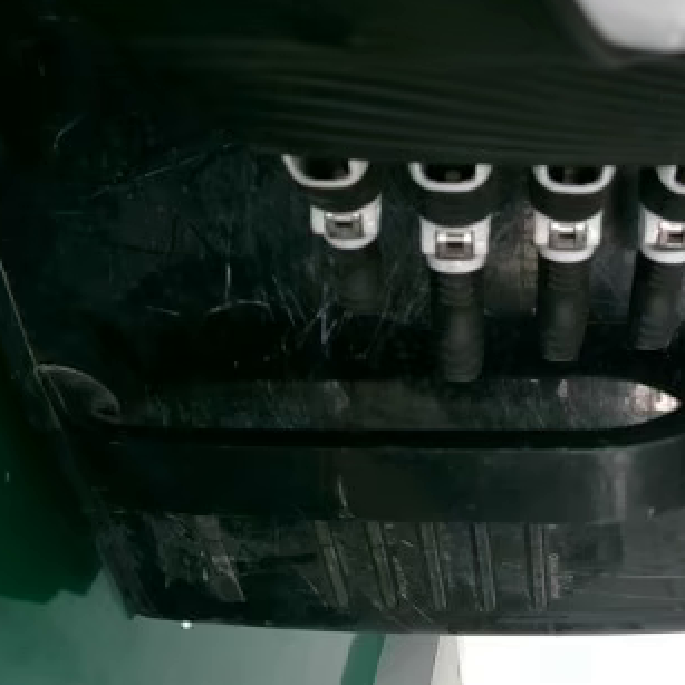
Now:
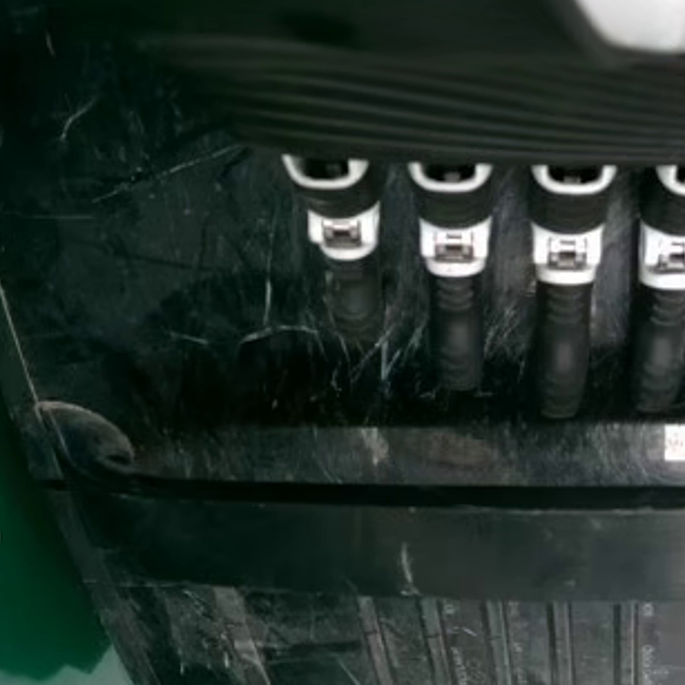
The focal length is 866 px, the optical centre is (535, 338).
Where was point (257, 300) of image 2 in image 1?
[219, 279]
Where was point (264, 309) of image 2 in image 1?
[224, 287]
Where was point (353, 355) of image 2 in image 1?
[299, 323]
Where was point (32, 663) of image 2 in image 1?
[32, 589]
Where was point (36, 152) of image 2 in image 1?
[32, 159]
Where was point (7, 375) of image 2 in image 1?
[10, 343]
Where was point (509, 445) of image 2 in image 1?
[428, 387]
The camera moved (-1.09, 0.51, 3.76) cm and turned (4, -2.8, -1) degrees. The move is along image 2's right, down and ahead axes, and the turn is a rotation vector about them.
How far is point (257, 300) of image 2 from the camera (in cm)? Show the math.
In image 1: (219, 279)
Lens distortion: too large to triangulate
Depth by eye ≈ 15.8 cm
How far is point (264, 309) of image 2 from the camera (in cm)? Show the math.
In image 1: (224, 287)
Lens distortion: too large to triangulate
Depth by eye ≈ 15.8 cm
